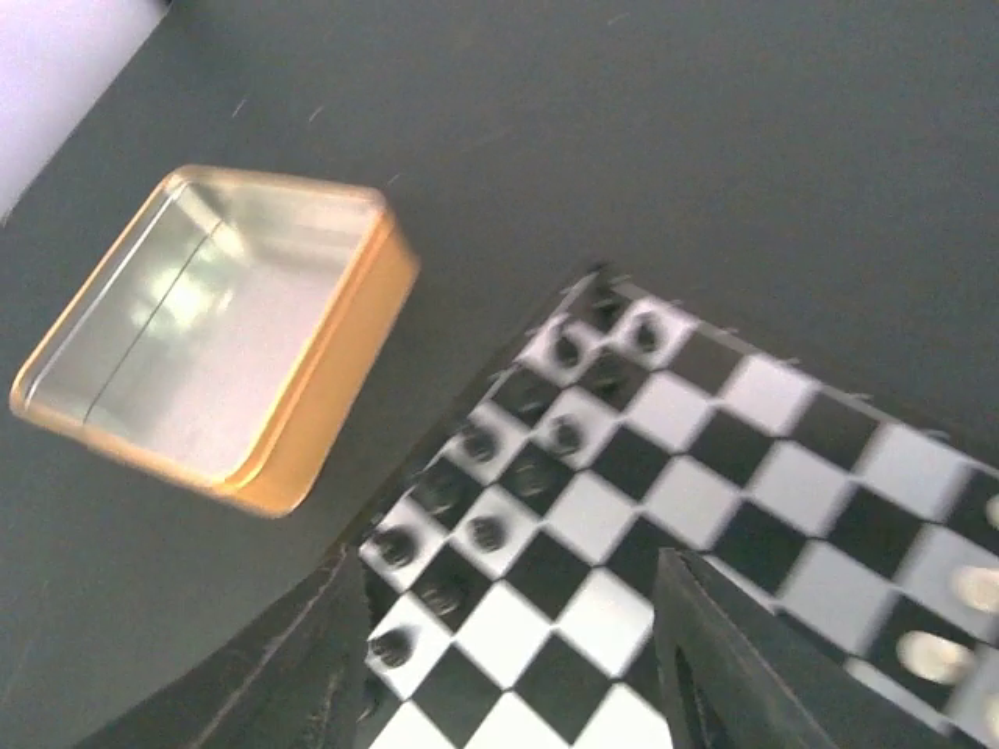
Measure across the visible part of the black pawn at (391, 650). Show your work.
Physical span ≈ 1.7 cm
Opposite edges: (376, 658), (410, 641)
Span in the image = √((410 - 376)² + (658 - 641)²) = 38 px
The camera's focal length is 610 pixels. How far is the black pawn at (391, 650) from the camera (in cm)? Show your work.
Depth = focal length · physical span / span in the image = 610 · 1.7 / 38 = 27.3 cm
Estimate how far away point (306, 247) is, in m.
0.42
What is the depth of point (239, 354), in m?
0.39
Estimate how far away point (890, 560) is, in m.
0.24
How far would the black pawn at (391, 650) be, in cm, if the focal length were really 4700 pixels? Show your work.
Depth = focal length · physical span / span in the image = 4700 · 1.7 / 38 = 210.3 cm
